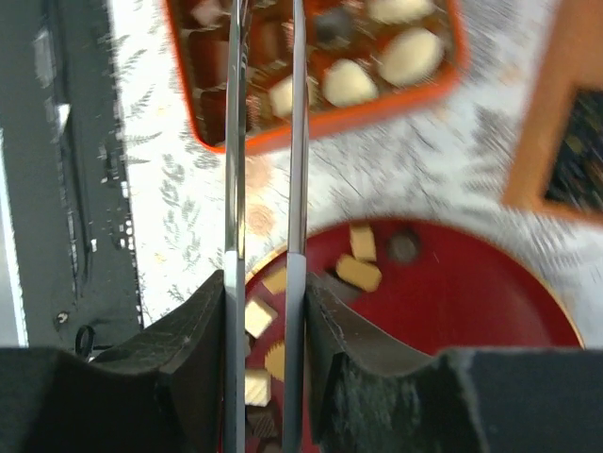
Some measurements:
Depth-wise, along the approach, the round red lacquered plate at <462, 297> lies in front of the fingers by 8.8 centimeters.
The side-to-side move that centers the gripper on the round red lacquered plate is 15.8 centimeters right.
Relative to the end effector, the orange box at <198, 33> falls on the left.
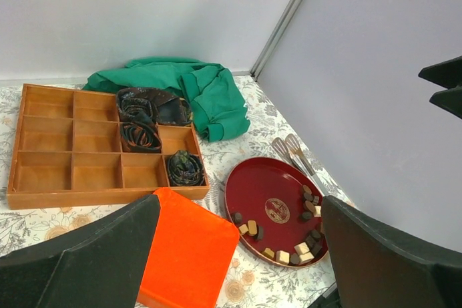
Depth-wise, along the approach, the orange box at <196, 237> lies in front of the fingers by 14.9 centimeters.
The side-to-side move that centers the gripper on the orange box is 8.4 centimeters left.
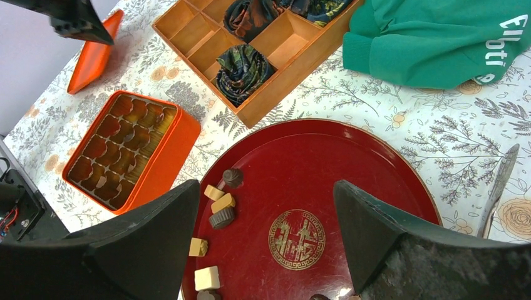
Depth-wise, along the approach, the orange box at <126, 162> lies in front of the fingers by 18.8 centimeters.
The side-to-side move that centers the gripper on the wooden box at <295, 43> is 4.7 centimeters right.
